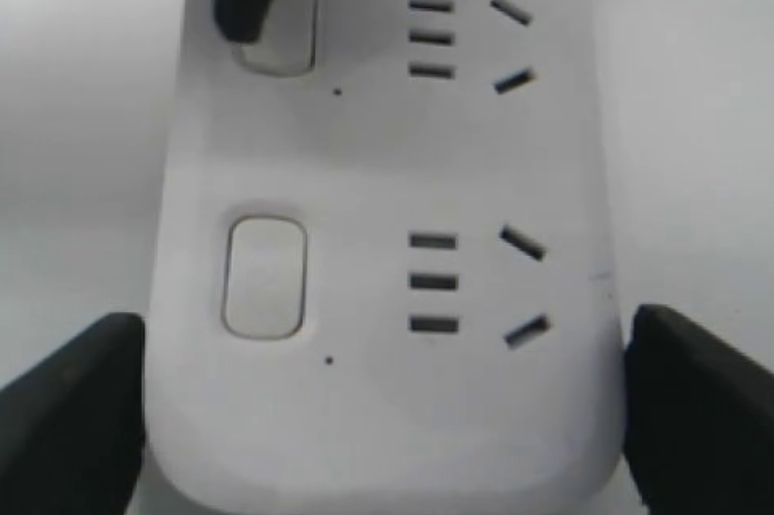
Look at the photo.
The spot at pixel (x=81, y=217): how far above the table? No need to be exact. ~0 inches
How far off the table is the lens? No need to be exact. ~6 inches
